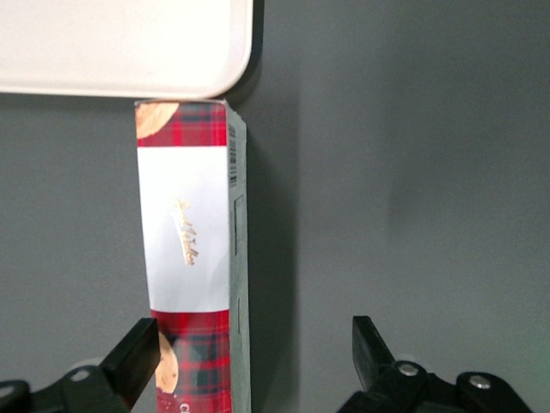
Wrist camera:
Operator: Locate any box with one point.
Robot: (191, 249)
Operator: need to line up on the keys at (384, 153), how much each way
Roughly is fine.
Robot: The camera can't see the keys from here.
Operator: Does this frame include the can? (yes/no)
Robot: no
